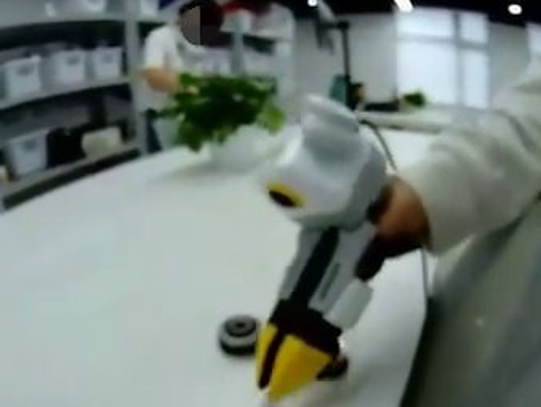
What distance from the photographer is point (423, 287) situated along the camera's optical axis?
0.37 metres

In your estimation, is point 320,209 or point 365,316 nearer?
point 320,209

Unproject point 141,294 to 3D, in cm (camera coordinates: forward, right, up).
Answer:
(38.4, -15.8, -10.6)

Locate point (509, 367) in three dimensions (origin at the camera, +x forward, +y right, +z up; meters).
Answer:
(0.173, 0.170, -0.103)

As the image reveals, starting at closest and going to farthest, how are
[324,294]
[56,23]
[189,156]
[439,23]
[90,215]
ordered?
[324,294], [90,215], [189,156], [56,23], [439,23]

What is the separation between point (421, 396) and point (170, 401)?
0.703ft

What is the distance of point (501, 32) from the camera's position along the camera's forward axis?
12.427 ft

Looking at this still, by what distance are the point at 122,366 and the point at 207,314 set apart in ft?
0.35

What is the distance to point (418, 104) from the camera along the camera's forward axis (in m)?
3.89

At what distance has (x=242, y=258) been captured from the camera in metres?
0.46

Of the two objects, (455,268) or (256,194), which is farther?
(256,194)

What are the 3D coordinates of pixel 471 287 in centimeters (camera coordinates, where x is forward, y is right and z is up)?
(29.4, 20.5, -7.5)

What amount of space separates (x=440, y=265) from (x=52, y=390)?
1.524 feet

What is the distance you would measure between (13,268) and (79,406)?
408mm

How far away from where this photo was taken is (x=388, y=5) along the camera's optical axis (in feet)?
15.03

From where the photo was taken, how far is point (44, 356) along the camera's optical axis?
0.27m

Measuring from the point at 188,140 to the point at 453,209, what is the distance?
845mm

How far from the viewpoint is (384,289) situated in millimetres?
370

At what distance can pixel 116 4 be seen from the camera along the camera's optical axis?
7.588ft

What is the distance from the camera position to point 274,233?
0.54m

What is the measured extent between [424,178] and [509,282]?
0.12 m

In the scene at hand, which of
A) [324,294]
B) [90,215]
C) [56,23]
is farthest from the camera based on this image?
[56,23]

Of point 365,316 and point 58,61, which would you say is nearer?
point 365,316
